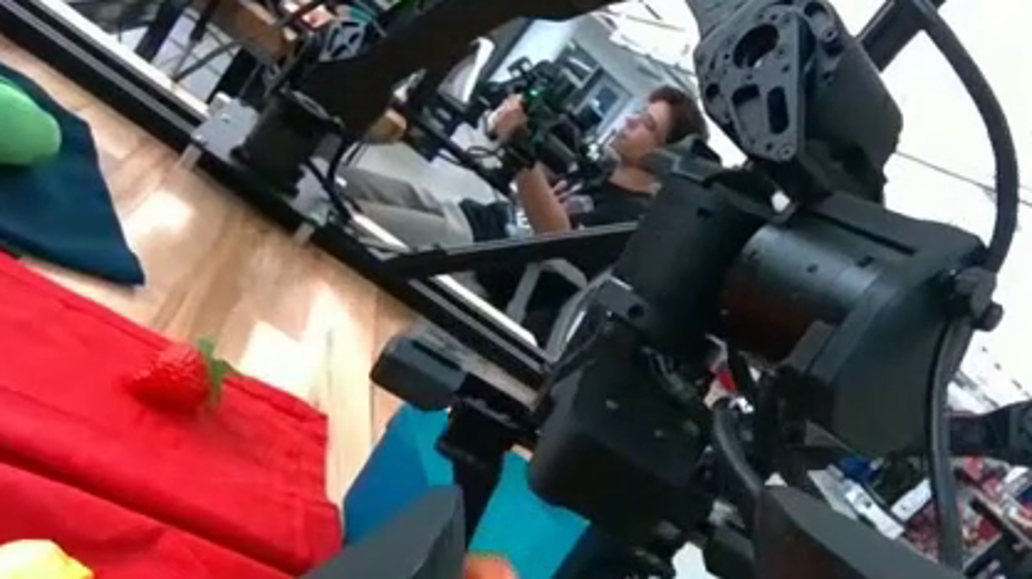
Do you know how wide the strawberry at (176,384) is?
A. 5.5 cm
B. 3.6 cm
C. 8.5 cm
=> B.
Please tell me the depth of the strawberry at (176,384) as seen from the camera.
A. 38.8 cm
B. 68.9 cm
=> A.
